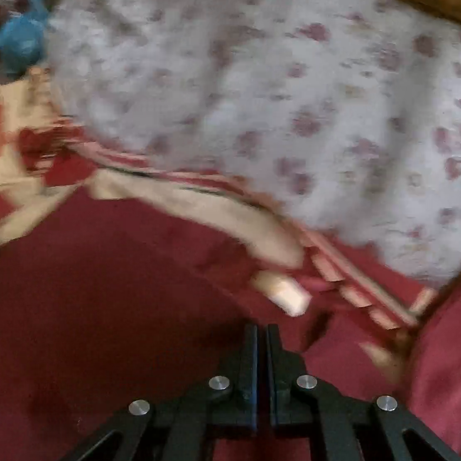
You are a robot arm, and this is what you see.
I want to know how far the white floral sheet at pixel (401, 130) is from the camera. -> approximately 176 mm
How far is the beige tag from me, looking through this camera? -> approximately 198 mm
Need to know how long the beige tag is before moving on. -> approximately 47 mm
